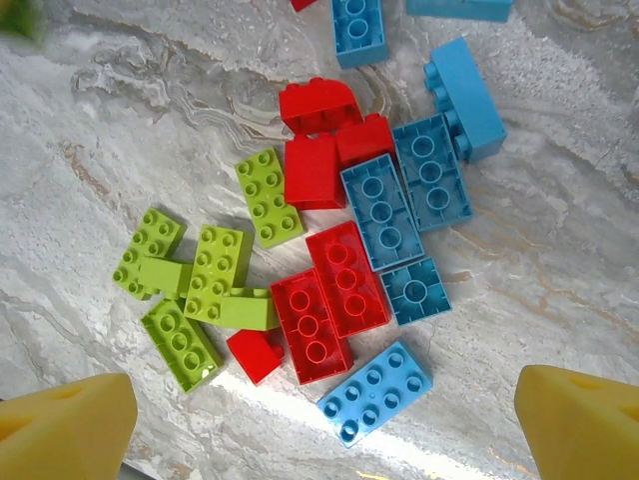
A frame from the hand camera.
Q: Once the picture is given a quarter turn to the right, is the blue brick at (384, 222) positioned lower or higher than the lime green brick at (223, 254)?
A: lower
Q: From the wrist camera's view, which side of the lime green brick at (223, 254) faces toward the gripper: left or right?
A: right
